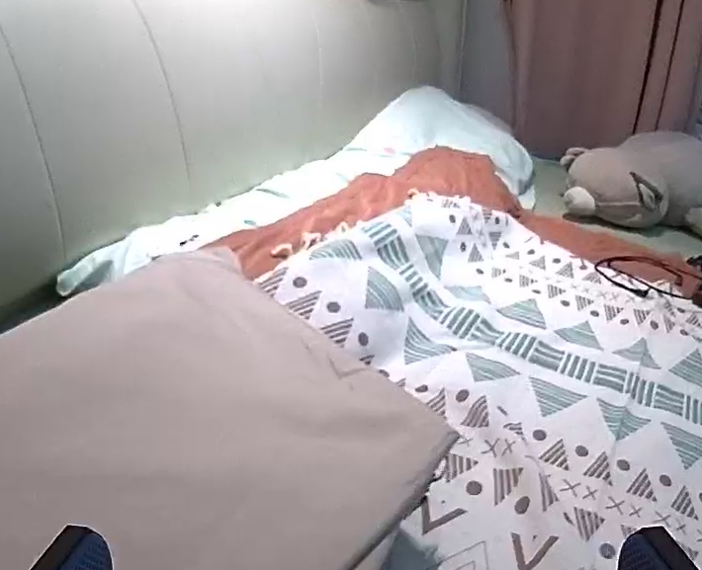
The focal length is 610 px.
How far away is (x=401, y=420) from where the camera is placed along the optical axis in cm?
37.4

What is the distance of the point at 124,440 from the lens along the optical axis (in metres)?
0.323

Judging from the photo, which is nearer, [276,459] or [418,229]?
[276,459]

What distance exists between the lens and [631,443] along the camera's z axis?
1.684 ft

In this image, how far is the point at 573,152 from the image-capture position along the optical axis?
4.067 ft

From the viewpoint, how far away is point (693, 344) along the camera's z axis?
2.306 ft

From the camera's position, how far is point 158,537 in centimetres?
26.9

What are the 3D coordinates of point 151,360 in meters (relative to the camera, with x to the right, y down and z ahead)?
(-0.133, 0.048, 0.390)

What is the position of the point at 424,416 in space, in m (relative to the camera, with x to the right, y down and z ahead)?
(0.047, 0.083, 0.379)

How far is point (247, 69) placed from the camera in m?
0.918

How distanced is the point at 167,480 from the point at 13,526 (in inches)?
3.48

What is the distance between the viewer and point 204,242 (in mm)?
679

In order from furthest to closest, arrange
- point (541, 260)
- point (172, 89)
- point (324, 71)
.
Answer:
point (324, 71)
point (541, 260)
point (172, 89)

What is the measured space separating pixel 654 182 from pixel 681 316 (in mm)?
458

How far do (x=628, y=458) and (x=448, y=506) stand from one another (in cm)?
19.3

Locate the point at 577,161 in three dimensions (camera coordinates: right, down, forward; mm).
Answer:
(472, -267, 1204)

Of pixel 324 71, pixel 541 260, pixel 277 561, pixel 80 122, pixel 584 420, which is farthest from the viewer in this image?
pixel 324 71

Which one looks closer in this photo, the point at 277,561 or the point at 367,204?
the point at 277,561

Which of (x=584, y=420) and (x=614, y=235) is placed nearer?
(x=584, y=420)

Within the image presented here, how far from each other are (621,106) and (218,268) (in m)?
1.400

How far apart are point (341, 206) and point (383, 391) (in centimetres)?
43.7

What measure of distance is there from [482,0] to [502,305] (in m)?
1.221

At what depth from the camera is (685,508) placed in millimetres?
433
